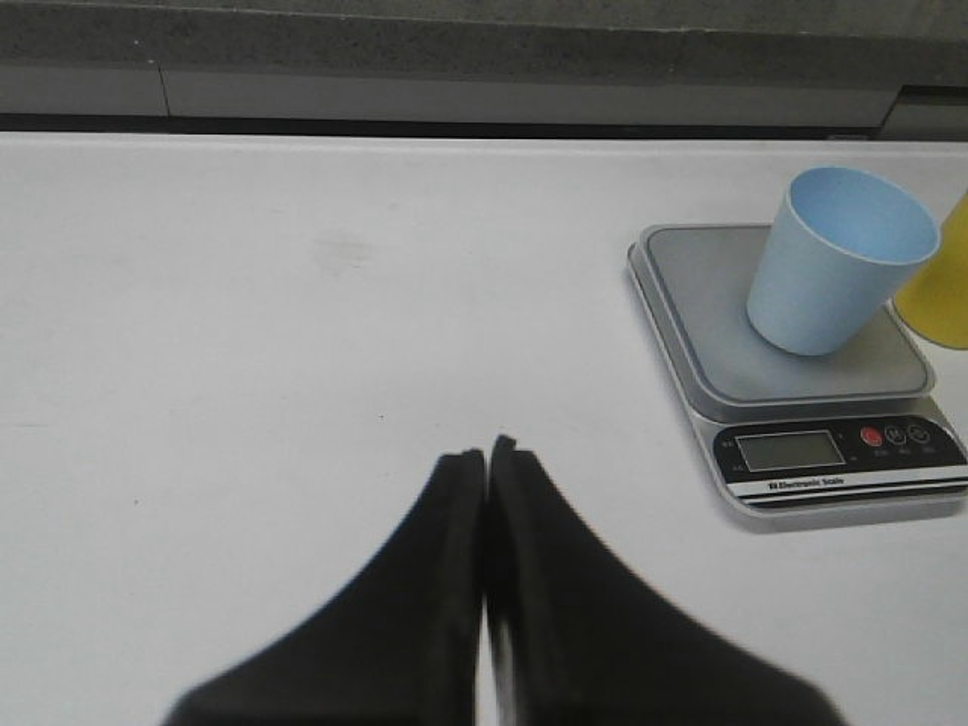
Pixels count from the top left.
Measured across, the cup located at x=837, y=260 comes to 7cm.
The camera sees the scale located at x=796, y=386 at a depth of 40cm.
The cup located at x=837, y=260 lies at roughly 35cm from the camera.
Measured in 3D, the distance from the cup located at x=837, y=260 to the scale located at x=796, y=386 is 8cm.
